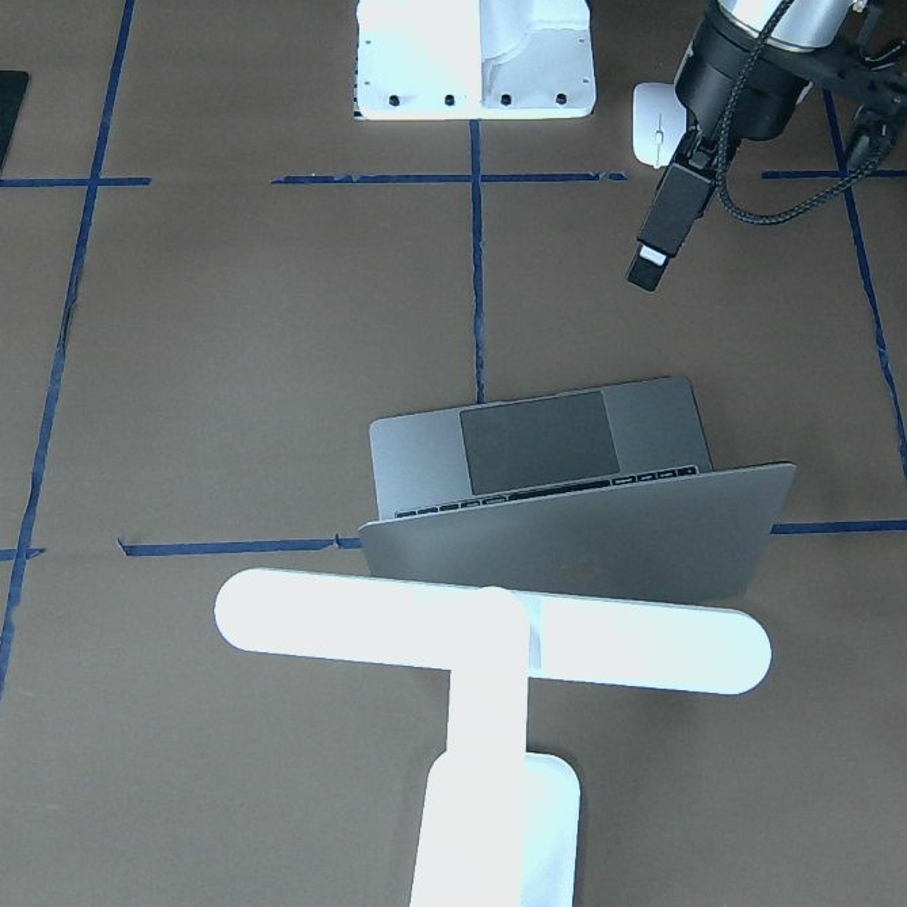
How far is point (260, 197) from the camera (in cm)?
97.4
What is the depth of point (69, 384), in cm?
88.0
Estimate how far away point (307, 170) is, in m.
0.993
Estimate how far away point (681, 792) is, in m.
0.755
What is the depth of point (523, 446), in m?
0.862
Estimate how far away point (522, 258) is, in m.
0.959
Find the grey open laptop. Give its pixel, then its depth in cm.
(616, 498), 64.2 cm
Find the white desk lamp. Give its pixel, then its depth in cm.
(499, 829), 41.6 cm
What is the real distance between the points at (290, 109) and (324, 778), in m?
0.692
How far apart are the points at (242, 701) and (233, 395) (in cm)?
28.3
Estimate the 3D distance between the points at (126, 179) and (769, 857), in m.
0.887
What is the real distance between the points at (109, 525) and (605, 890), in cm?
51.9
